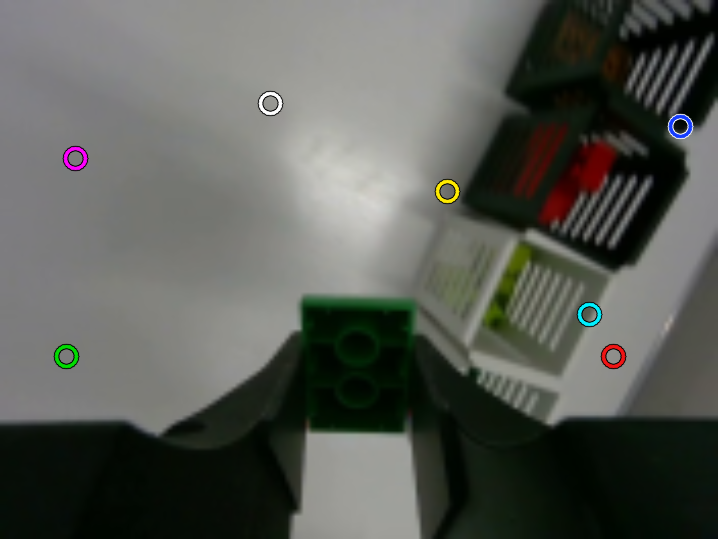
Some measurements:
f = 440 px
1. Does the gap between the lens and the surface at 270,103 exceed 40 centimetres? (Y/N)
N
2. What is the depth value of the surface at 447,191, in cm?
~35.0 centimetres
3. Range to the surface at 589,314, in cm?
~28.6 centimetres
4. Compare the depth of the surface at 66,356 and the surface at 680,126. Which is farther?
the surface at 66,356
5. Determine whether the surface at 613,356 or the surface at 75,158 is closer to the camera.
the surface at 75,158
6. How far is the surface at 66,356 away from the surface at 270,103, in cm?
~23.4 centimetres
